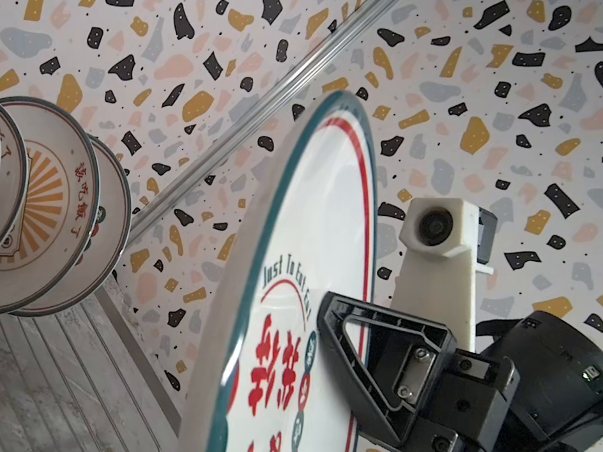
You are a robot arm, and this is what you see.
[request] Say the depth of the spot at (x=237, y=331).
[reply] 2.9 in
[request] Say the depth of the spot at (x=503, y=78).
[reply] 34.4 in
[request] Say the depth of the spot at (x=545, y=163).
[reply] 32.7 in
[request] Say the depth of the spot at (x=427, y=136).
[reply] 33.8 in
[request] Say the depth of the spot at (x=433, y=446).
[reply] 9.2 in
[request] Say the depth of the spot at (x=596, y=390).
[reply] 11.9 in
